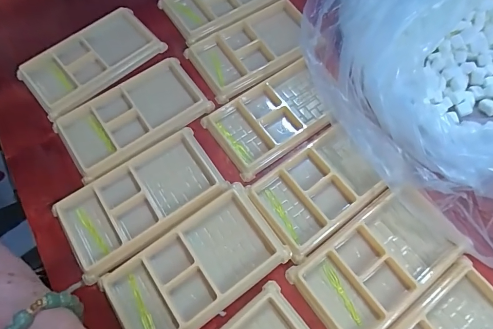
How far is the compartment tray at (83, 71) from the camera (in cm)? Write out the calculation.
Edges: (33, 94), (146, 27)
True span ≈ 14.0 cm
Span in the image = √((146 - 33)² + (94 - 27)²) = 131 px
Focal length ≈ 350 px
Distance from the camera = focal length · true span / span in the image = 350 · 14.0 / 131 = 37.4 cm
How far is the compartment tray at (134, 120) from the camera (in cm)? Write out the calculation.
Edges: (68, 153), (192, 81)
True span ≈ 14.1 cm
Span in the image = √((192 - 68)² + (153 - 81)²) = 143 px
Distance from the camera = focal length · true span / span in the image = 350 · 14.1 / 143 = 34.5 cm
